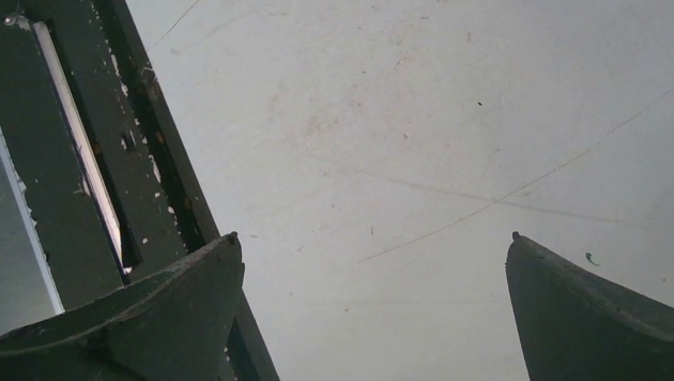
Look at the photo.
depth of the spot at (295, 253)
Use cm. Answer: Roughly 36.5 cm.
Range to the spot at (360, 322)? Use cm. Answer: Estimated at 35.1 cm.
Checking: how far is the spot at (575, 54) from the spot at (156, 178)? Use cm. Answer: It's about 34.2 cm.
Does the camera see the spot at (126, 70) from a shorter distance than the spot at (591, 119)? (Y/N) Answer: N
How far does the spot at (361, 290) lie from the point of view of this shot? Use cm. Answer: Roughly 35.2 cm.
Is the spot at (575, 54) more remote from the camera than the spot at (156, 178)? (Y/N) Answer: N
